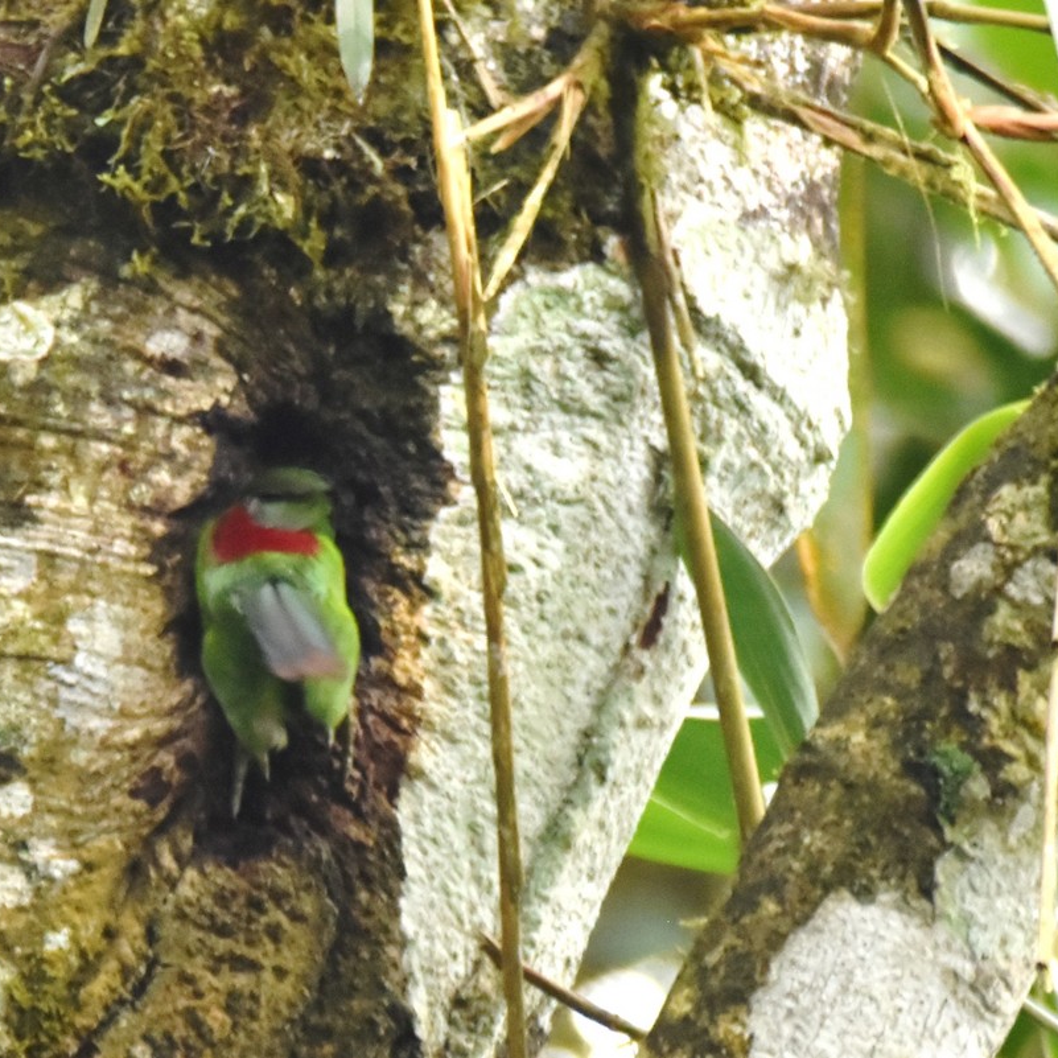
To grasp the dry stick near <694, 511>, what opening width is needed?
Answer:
1.1 cm
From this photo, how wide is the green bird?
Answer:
5.5 cm
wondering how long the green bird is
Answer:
12.9 cm
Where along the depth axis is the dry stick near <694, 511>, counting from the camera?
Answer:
105.3 cm
